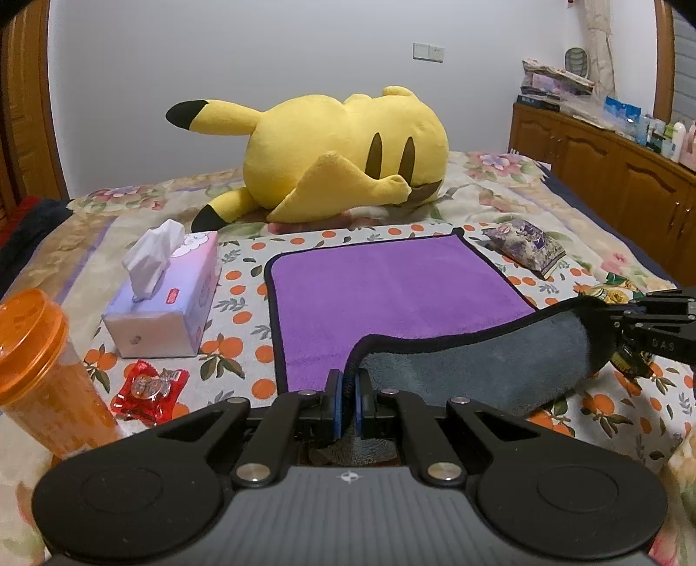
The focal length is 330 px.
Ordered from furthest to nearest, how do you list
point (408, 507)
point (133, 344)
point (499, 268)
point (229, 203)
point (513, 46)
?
1. point (513, 46)
2. point (229, 203)
3. point (499, 268)
4. point (133, 344)
5. point (408, 507)

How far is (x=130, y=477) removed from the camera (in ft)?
0.158

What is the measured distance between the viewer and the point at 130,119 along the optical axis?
44.40 inches

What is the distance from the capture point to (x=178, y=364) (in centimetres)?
27.1

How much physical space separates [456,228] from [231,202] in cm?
40.3

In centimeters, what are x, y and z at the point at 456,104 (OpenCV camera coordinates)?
(58.5, -109.2, 148.5)

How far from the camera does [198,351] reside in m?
0.287

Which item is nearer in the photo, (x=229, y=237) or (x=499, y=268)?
(x=499, y=268)

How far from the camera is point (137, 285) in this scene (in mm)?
238

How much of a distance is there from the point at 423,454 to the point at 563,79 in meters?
2.012

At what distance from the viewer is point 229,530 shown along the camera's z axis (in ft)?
0.135

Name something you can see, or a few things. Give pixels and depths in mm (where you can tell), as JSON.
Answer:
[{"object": "wooden cabinet", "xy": [609, 174], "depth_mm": 1018}, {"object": "grey underside", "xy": [479, 357]}, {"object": "towel", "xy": [392, 296], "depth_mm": 357}, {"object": "yellow plush toy", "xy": [344, 148]}, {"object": "tissue box", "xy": [165, 296], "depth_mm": 259}]

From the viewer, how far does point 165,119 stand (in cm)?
119.7

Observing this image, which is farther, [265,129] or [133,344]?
[265,129]

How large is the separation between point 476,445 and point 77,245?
0.684m

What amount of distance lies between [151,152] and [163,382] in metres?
1.560

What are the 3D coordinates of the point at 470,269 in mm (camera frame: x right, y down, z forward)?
(158, -43, 409)

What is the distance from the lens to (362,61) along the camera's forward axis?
4.152ft
